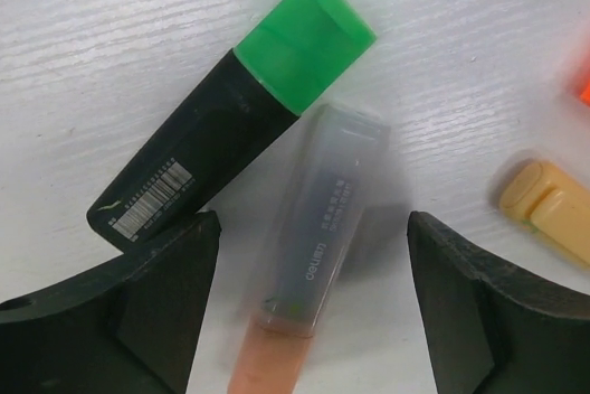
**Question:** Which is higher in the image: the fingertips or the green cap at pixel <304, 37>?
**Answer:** The green cap at pixel <304, 37>

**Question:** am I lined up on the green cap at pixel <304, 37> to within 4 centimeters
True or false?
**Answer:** False

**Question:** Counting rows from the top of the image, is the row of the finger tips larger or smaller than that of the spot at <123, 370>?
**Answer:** Smaller

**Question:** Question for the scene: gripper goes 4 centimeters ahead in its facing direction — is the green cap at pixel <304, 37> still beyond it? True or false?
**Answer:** False

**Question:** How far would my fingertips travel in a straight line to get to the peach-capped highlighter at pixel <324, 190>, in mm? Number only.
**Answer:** 14

